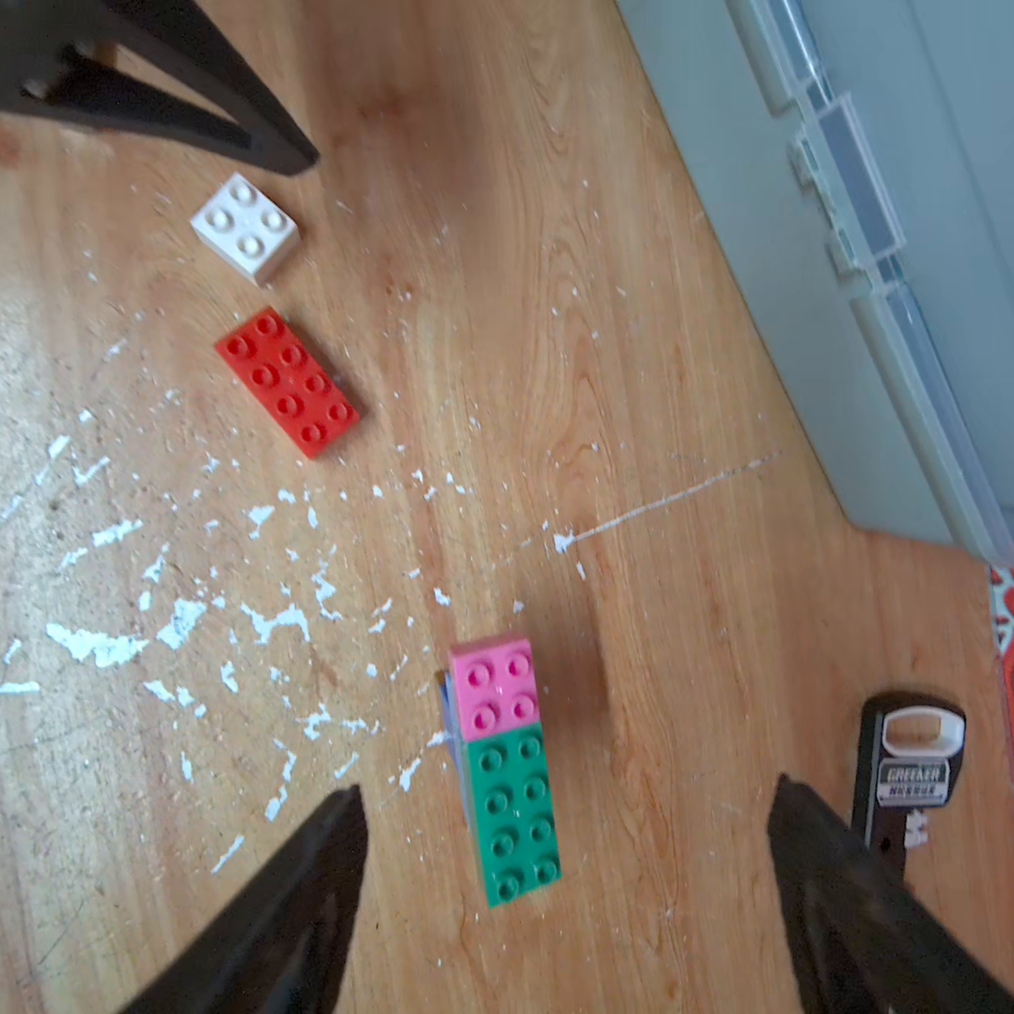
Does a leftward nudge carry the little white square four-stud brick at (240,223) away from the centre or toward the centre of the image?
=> away from the centre
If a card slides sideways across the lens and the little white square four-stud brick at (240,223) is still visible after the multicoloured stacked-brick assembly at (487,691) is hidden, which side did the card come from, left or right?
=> right
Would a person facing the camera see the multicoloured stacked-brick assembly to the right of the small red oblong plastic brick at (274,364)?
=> no
